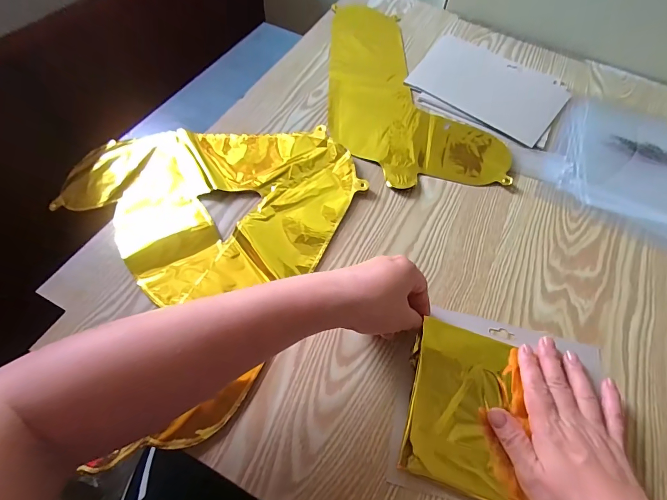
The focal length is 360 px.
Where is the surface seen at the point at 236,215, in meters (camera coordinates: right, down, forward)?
(-0.114, -0.041, 0.419)

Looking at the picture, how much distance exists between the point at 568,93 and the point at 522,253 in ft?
1.163

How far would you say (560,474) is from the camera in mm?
264

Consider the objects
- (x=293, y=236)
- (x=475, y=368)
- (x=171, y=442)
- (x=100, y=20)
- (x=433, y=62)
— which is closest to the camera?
(x=171, y=442)

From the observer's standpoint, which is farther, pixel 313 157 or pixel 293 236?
pixel 313 157

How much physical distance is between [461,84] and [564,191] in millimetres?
236

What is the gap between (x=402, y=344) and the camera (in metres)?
0.347

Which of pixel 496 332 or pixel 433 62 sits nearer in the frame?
pixel 496 332

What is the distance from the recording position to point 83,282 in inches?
14.03

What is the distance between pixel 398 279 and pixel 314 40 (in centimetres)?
50.2

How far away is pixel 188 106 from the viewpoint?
550 mm

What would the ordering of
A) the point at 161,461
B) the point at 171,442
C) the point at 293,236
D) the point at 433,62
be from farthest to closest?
the point at 433,62, the point at 161,461, the point at 293,236, the point at 171,442

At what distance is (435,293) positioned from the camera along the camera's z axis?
38.0 centimetres

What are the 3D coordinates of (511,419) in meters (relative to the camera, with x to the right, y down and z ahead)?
(0.150, 0.142, 0.300)

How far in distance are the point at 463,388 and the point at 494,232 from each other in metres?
0.200

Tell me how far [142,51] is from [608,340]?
0.921 metres

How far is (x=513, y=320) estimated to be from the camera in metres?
0.372

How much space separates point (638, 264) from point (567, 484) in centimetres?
29.0

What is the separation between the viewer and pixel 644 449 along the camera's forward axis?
0.317 metres

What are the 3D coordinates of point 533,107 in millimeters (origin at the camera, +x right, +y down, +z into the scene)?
(312, -223, 557)

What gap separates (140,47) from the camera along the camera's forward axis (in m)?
0.731

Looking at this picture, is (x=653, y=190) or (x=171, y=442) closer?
(x=171, y=442)

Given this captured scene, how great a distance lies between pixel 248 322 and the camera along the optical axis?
229 mm
